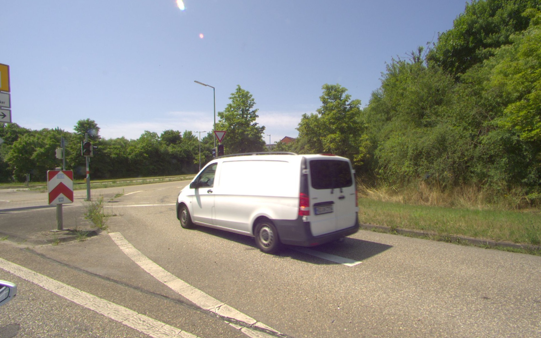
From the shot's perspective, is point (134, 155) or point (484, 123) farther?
point (134, 155)

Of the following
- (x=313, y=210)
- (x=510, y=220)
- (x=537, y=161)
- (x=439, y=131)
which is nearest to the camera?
(x=313, y=210)

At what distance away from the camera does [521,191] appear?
10.6 m

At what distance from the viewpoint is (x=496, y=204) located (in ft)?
36.9

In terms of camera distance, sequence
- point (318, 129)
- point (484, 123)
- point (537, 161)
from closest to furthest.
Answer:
1. point (537, 161)
2. point (484, 123)
3. point (318, 129)

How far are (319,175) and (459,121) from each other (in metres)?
11.9

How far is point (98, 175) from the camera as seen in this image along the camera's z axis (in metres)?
55.3

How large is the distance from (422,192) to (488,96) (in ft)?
15.2

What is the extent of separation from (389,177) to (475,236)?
10095 millimetres

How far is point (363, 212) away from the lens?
18.4 feet

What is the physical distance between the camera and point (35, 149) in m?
45.8

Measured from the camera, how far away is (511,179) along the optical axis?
36.2ft

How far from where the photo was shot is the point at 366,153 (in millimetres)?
15745

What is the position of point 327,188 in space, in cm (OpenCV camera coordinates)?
(96, 32, 483)

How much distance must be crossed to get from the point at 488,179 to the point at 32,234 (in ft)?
49.3

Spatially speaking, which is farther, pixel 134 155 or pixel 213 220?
pixel 134 155

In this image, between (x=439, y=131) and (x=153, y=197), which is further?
(x=153, y=197)

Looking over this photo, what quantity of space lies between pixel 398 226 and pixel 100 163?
188 feet

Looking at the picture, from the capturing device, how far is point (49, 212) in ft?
33.1

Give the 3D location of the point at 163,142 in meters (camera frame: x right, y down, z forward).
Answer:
(-26.32, -6.28, 70.04)

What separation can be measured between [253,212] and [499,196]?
425 inches

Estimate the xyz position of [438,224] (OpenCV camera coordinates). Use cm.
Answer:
(422, 134, 718)

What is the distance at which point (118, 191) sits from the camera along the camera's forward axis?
22803 mm
